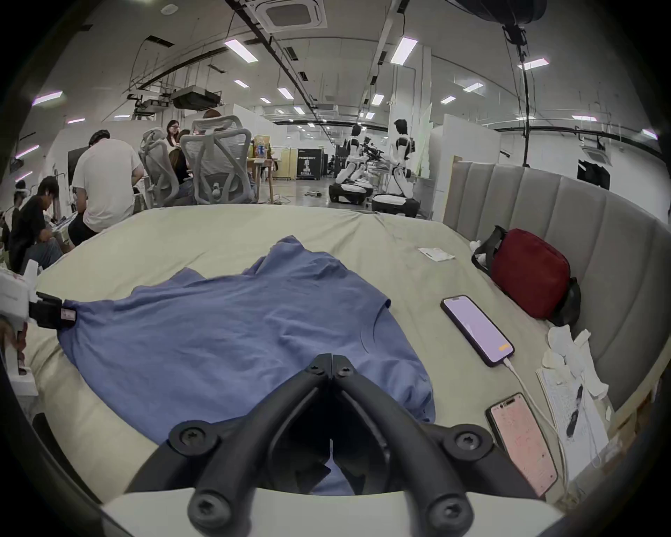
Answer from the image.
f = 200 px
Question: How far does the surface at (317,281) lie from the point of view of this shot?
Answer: 35.4 centimeters.

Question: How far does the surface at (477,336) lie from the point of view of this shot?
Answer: 25.9 centimeters.

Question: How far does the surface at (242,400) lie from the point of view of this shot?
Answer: 16.0 centimeters.

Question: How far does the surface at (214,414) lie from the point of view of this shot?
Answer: 13.9 centimeters.

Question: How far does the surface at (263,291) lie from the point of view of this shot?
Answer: 31.9 centimeters.

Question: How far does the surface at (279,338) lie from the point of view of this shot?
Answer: 23.7 centimeters.

